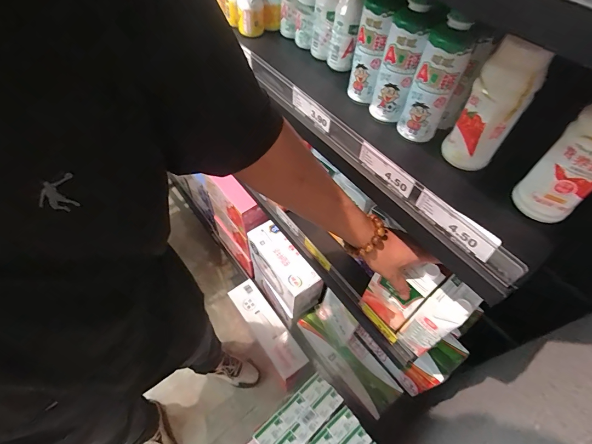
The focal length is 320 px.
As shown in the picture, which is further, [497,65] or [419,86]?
[419,86]

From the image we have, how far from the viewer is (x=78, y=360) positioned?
0.929 ft

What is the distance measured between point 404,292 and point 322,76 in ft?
1.353

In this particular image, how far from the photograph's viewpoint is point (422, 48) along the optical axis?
40.5 centimetres

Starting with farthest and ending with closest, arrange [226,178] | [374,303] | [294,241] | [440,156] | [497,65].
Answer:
[226,178] → [294,241] → [374,303] → [440,156] → [497,65]

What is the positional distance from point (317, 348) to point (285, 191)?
0.717 metres

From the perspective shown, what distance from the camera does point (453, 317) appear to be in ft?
1.629

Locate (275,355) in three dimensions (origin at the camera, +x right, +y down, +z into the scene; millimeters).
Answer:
(-66, 432, 1041)

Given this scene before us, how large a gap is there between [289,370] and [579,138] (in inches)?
36.72

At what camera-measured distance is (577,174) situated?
0.345 m

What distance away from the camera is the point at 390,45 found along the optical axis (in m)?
0.430

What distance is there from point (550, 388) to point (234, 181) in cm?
84.9

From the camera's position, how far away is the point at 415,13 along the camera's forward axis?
1.311ft

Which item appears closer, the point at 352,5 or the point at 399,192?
the point at 399,192

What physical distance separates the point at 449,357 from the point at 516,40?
0.699m

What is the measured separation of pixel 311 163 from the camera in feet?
1.381

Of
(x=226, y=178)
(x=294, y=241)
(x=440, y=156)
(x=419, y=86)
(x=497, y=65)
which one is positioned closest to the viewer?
(x=497, y=65)

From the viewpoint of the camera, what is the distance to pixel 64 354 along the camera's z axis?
10.54 inches

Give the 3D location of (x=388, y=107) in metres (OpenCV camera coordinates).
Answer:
(0.140, -0.172, 0.485)

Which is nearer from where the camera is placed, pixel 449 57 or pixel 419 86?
pixel 449 57

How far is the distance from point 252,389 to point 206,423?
18.9 cm

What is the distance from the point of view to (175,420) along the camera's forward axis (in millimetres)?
1129

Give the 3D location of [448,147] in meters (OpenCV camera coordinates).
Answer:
(0.215, -0.105, 0.453)
